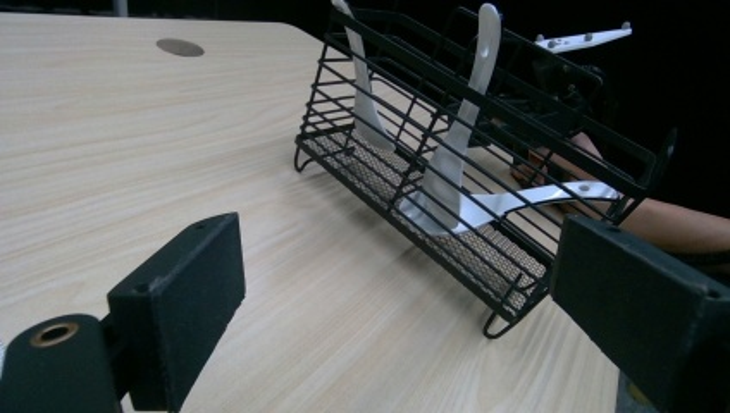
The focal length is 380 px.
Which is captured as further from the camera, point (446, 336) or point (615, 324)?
point (446, 336)

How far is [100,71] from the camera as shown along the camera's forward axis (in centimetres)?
33.4

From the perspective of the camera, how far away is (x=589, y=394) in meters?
0.229

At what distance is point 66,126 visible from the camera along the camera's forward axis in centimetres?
26.4

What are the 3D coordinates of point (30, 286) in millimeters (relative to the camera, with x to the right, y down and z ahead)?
(-157, 37, 174)

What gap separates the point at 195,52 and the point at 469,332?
41.2cm

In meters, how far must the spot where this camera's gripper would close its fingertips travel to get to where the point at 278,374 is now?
0.111

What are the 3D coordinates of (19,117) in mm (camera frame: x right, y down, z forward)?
(-239, -62, 257)

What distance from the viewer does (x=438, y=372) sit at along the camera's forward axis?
208 mm

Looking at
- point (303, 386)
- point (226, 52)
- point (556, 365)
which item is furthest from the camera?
point (226, 52)

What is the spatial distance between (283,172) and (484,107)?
17.2 cm

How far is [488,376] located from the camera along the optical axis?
21.7 centimetres

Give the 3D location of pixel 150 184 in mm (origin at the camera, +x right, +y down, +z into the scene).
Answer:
(-142, -15, 247)

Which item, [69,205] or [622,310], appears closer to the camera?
[622,310]

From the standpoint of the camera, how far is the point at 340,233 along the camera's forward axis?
10.61 inches

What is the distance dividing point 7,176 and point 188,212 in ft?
0.329

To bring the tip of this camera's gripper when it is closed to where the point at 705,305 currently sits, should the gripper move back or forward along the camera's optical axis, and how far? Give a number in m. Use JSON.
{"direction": "back", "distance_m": 0.055}

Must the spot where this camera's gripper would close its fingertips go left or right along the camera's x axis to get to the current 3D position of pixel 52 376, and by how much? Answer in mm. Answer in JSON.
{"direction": "left", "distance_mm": 50}

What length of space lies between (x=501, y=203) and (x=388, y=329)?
0.354 feet

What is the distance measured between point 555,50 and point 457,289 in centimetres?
23.9

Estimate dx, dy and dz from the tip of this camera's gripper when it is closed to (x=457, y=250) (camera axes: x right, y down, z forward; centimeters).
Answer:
(5.7, 2.4, 15.6)

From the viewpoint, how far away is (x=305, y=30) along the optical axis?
1.596m

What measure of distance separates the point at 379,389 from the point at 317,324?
0.155ft

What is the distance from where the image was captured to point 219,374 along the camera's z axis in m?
0.171

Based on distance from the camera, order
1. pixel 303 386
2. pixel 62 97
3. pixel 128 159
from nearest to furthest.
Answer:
pixel 303 386 < pixel 128 159 < pixel 62 97

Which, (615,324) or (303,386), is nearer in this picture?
(615,324)

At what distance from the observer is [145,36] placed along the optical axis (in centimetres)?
41.6
